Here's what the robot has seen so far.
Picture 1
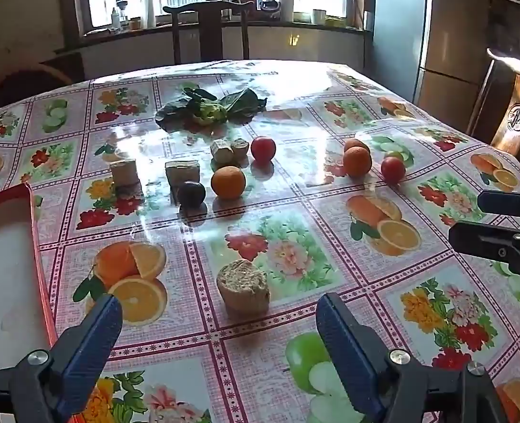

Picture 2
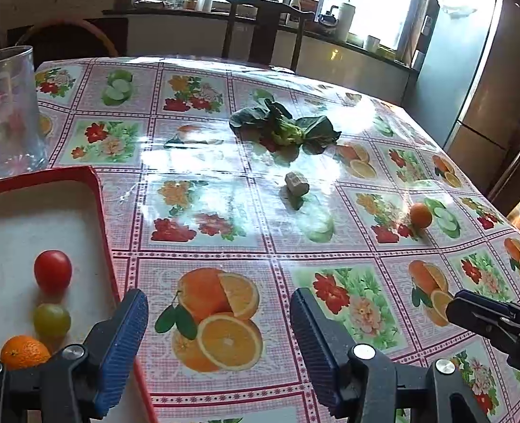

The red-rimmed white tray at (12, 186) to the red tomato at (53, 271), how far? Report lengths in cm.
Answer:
13.2 cm
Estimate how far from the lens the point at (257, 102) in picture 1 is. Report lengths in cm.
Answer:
46.1 cm
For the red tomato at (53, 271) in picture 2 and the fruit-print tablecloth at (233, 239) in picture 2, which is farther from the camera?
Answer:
the fruit-print tablecloth
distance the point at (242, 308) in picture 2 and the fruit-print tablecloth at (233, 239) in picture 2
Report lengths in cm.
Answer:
7.3 cm
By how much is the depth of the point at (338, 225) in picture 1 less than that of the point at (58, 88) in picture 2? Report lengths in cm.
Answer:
6.6 cm
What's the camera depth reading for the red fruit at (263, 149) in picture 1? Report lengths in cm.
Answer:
34.5 cm
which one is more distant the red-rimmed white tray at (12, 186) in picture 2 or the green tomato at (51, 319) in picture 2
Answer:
the red-rimmed white tray
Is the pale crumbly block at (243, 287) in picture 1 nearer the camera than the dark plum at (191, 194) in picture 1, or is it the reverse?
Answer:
the pale crumbly block
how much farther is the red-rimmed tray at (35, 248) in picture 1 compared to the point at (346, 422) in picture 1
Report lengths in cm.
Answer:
4.8 cm
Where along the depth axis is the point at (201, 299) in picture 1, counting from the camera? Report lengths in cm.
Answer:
20.5 cm
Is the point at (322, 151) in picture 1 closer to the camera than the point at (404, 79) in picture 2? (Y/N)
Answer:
Y
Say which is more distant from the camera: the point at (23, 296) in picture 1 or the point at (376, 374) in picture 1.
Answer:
the point at (23, 296) in picture 1
